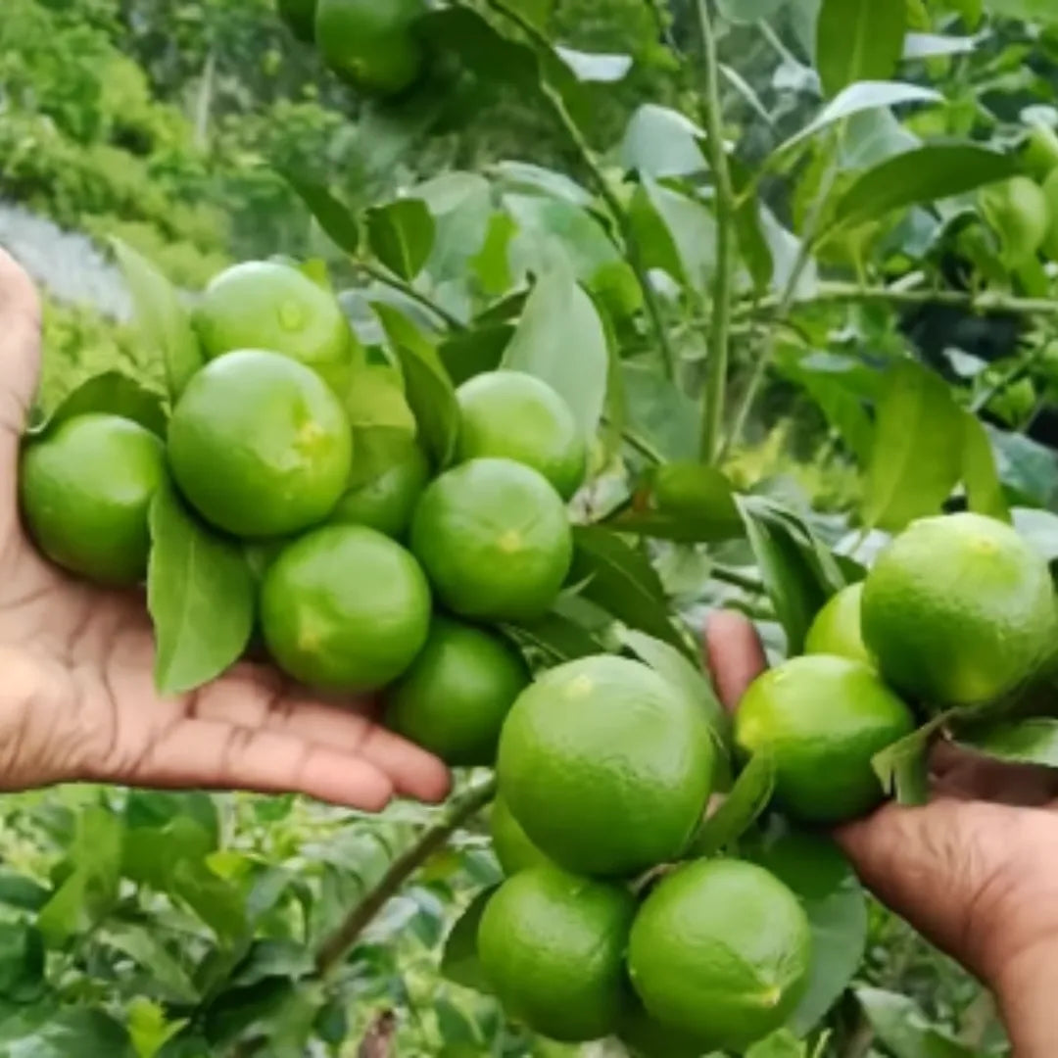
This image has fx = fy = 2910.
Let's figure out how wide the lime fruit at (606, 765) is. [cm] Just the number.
5.9
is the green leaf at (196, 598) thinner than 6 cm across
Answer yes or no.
yes
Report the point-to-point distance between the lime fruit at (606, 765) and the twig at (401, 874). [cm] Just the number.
26.4
